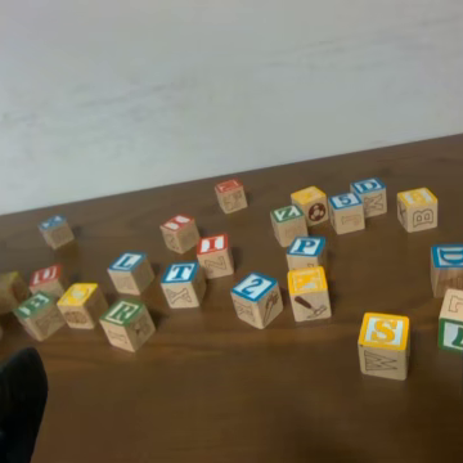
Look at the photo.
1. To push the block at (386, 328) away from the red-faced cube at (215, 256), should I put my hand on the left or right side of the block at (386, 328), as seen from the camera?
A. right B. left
B
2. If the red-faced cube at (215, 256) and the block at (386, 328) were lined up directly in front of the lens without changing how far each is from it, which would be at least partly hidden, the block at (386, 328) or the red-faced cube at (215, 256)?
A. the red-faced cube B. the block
A
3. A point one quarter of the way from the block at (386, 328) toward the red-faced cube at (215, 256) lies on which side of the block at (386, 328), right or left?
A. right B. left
B
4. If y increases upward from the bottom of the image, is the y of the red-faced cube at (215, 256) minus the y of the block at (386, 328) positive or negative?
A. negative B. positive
B
